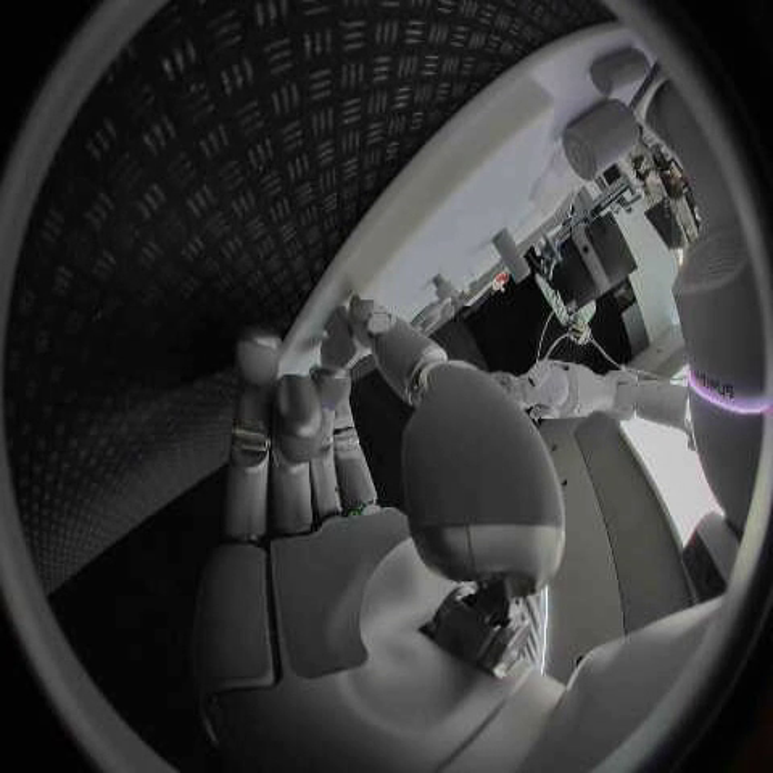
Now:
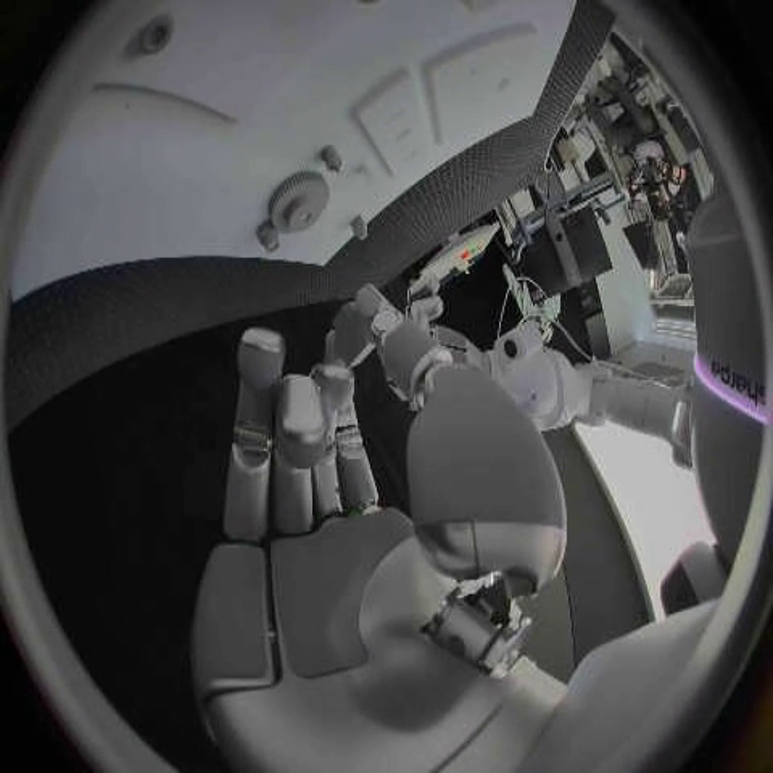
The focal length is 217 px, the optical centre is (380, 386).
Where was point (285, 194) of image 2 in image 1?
[426, 317]
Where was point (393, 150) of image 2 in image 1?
[479, 271]
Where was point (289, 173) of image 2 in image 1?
[428, 304]
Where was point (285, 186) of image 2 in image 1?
[425, 311]
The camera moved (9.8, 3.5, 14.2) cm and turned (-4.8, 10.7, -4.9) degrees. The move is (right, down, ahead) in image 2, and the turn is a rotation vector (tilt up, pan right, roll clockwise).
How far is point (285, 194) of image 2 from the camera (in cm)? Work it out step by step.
In image 1: (426, 317)
Lens distortion: too large to triangulate
Depth by eye ≈ 14.8 cm
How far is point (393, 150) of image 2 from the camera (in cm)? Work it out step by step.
In image 1: (479, 271)
Lens distortion: too large to triangulate
Depth by eye ≈ 17.3 cm
